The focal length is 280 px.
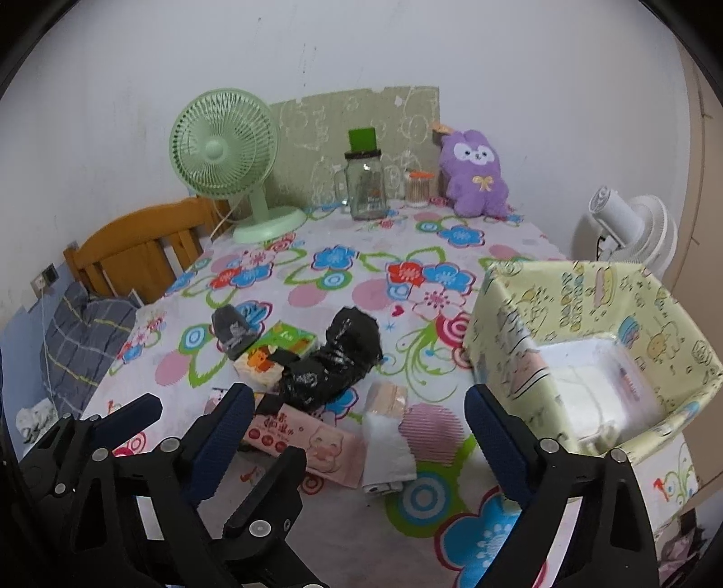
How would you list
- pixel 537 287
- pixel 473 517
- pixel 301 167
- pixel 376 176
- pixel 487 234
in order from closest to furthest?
pixel 473 517, pixel 537 287, pixel 487 234, pixel 376 176, pixel 301 167

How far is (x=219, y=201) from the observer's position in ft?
2.05

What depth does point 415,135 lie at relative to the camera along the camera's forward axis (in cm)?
54.2

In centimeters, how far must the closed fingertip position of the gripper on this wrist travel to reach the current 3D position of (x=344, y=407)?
10.4

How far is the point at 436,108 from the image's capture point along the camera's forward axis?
1.626ft

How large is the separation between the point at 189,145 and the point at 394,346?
475 mm

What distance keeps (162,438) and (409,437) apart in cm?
23.4

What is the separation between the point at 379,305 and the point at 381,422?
0.16 meters

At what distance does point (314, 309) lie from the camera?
1.090 feet

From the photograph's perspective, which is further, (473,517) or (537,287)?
(537,287)

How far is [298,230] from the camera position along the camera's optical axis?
54.3cm

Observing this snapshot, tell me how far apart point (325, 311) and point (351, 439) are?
0.546ft

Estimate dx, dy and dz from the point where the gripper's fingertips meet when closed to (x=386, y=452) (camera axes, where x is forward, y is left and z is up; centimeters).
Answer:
(3.9, -1.7, -5.8)

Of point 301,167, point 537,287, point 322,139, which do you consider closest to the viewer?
point 537,287

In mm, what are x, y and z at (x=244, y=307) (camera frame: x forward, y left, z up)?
(351, 153, 3)

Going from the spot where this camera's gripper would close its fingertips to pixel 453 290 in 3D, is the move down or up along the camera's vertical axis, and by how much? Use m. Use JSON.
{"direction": "up", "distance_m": 0.061}

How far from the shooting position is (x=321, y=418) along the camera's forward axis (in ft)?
0.70

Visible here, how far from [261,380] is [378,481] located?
129 mm

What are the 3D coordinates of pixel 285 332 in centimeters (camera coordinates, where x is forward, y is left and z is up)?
(26.6, 7.2, -2.2)

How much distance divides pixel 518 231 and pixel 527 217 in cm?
27.2

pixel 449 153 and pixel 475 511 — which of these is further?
pixel 449 153

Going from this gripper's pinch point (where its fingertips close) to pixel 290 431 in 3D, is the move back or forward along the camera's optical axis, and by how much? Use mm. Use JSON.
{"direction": "forward", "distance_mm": 51}

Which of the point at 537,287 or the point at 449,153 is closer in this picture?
the point at 537,287

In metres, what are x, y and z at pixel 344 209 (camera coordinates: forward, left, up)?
(0.623, 0.036, 0.237)

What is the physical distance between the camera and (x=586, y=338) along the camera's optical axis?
211mm

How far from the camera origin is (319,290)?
1.184ft

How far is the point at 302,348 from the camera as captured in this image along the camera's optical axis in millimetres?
251
